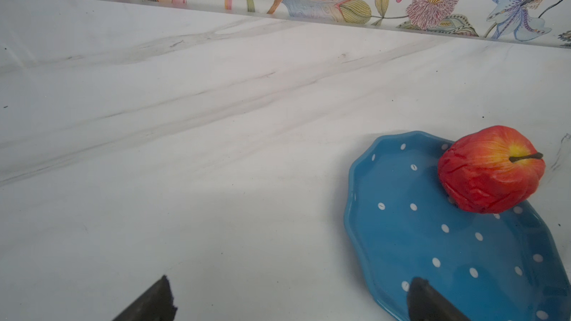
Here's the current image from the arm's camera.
How far is the apple in front of your fingers, counting only the gripper's forward direction? Give it in inches. Format: JSON -> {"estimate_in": 4.0}
Which way is the fruit bowl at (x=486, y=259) from the fingertips, left or right, and how far? Give it in inches. Format: JSON Use signs: + is right. -> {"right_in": 6.8}
Determine if the end effector, advanced 4.6 inches along its pointing direction, would still be short of the fruit bowl. Format: JSON -> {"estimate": false}
